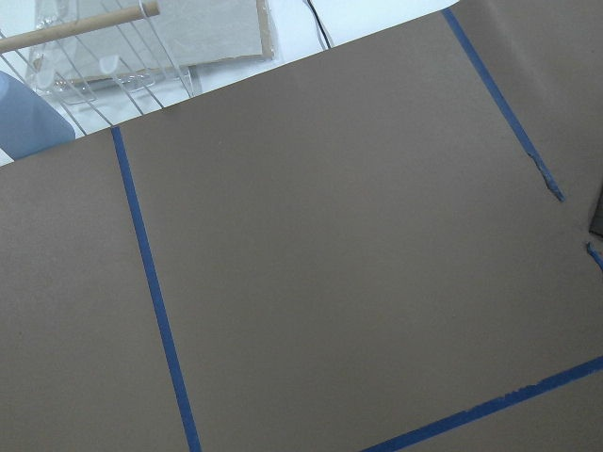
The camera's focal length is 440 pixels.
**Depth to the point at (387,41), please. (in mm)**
500

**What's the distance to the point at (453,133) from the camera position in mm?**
461

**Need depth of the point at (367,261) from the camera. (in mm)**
427

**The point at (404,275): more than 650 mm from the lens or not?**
no

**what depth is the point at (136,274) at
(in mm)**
441

